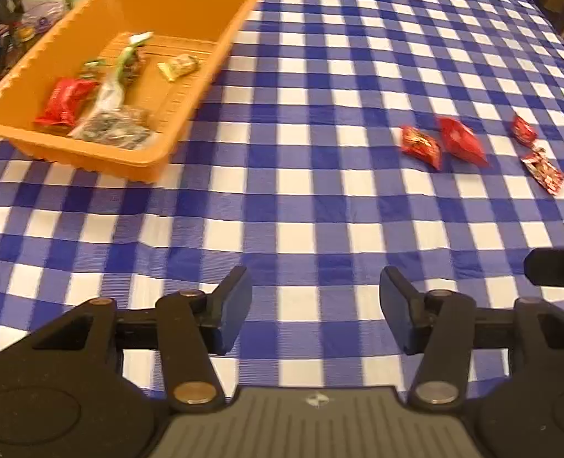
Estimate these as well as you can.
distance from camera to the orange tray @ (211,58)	332 millimetres
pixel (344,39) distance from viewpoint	466 millimetres
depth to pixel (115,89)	369 millimetres
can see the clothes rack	no
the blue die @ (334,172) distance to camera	not in frame
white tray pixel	can't see any white tray
